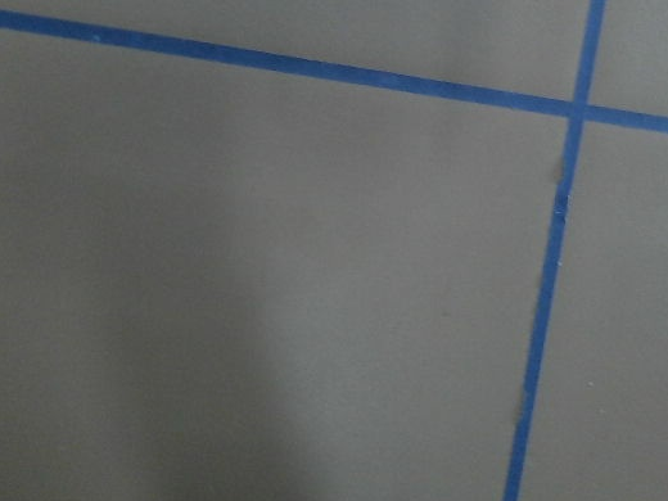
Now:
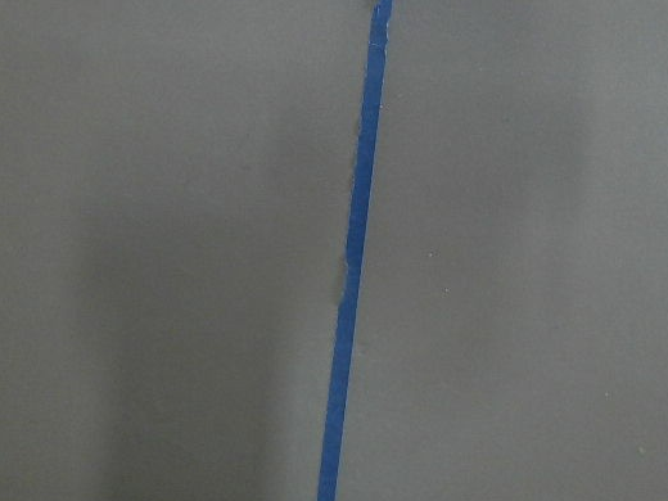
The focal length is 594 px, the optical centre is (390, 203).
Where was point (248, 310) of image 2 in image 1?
[442, 430]
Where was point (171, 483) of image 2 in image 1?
out of view
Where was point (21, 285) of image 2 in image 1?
[252, 412]
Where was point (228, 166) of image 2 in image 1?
[431, 312]
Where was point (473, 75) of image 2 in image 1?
[634, 238]
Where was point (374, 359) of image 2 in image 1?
[541, 467]
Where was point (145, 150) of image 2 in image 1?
[363, 299]
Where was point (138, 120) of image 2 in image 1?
[357, 273]
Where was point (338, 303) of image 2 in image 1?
[515, 424]
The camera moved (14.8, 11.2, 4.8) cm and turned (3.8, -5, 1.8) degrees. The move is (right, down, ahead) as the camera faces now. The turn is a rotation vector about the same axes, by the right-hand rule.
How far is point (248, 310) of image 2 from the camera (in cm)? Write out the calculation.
Same point in image 1: (442, 430)
Lens distortion: small
Without the rotation = (442, 430) rotated by (-3.8, 5, -1.8) degrees = (505, 477)
Parallax in x = 505 - 248 = 257 px
Pixels from centre = 505 - 390 = 115 px
Depth = (focal length · move right - pixels from centre · move ahead) / parallax = (594 · 14.8 - 115 · 4.8) / 257 = (8791.2 - 552) / 257 = 8239.2 / 257 = 32.1 cm
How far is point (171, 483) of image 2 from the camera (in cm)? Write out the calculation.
Same point in image 1: out of view, so can't triangulate
Depth ≈ 32.0 cm
